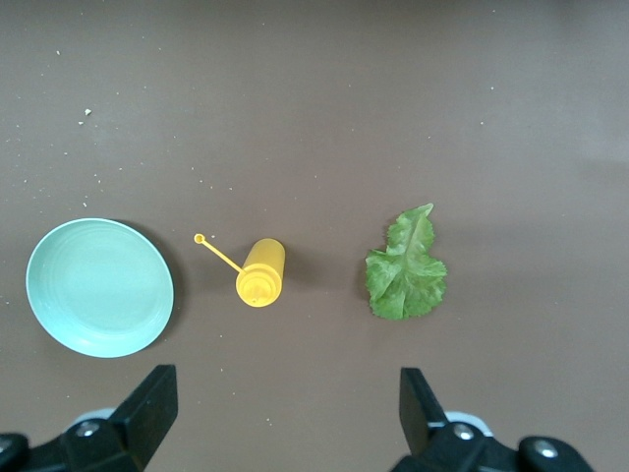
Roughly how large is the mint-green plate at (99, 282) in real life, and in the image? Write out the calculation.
Physical size ≈ 19.8 cm
Opposite edges: (32, 254), (166, 321)
Apparent size = √((166 − 32)² + (321 − 254)²) = 150 px
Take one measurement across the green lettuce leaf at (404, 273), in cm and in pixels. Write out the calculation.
Physical size ≈ 13.8 cm
Opposite edges: (394, 223), (414, 316)
Apparent size = √((414 − 394)² + (316 − 223)²) = 95 px
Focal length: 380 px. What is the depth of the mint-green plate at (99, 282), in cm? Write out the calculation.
Distance = focal length × physical size ÷ apparent size = 380 × 19.8 ÷ 150 = 50.2 cm
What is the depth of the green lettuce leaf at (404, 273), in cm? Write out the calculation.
Distance = focal length × physical size ÷ apparent size = 380 × 13.8 ÷ 95 = 55.2 cm
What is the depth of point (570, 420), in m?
0.589
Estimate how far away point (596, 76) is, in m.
0.494
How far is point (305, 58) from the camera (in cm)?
48.6
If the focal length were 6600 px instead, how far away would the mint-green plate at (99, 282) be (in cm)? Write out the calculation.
Distance = focal length × physical size ÷ apparent size = 6600 × 19.8 ÷ 150 = 871.2 cm
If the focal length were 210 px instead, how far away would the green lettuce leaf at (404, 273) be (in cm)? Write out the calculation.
Distance = focal length × physical size ÷ apparent size = 210 × 13.8 ÷ 95 = 30.5 cm
